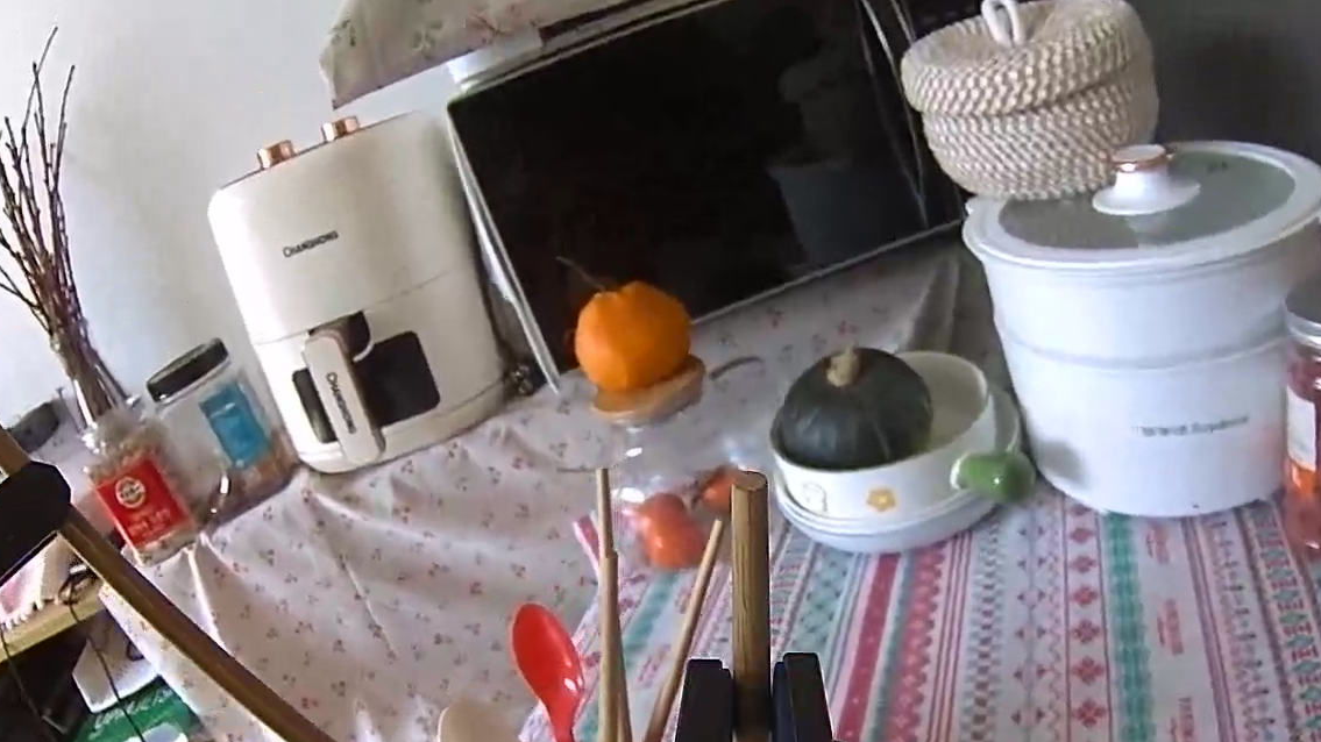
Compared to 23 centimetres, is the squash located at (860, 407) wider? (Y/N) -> N
